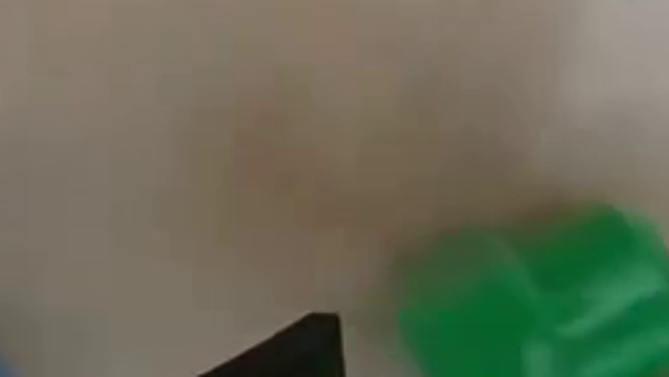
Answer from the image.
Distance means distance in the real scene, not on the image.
Euclidean distance pixel (260, 265) to pixel (524, 121) ... 4.9 cm.
line length pixel (575, 137) to pixel (147, 34) ... 6.9 cm.
pixel (147, 34) distance from lens ... 13.4 cm.
pixel (575, 137) distance from viewpoint ... 12.9 cm.
